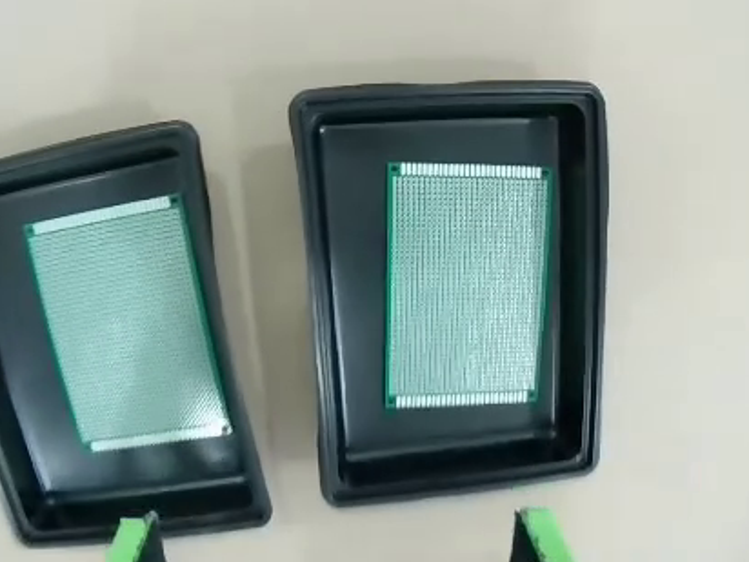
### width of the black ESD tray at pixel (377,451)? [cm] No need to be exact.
14 cm

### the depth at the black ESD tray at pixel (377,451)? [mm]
329 mm

